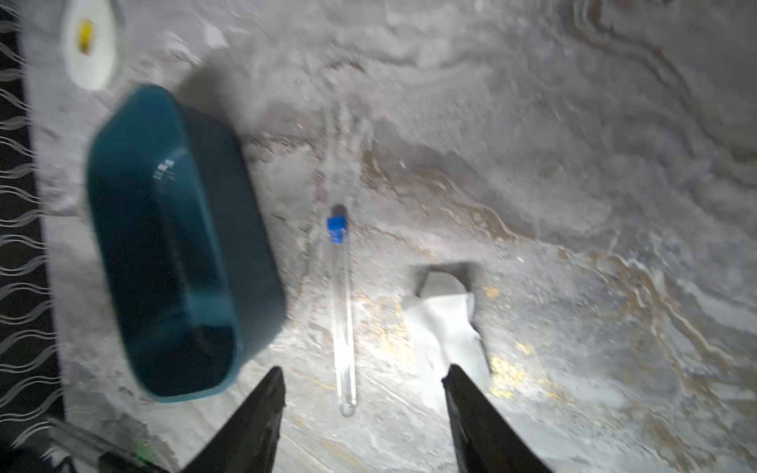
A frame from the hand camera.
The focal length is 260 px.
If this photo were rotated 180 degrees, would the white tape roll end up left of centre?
no
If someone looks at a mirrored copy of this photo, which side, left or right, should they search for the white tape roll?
right
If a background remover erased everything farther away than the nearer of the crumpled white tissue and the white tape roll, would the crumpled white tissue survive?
yes
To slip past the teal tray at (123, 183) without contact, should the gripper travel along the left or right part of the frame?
right
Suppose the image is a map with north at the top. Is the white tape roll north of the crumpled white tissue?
yes
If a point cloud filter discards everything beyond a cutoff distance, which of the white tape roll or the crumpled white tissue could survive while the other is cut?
the crumpled white tissue
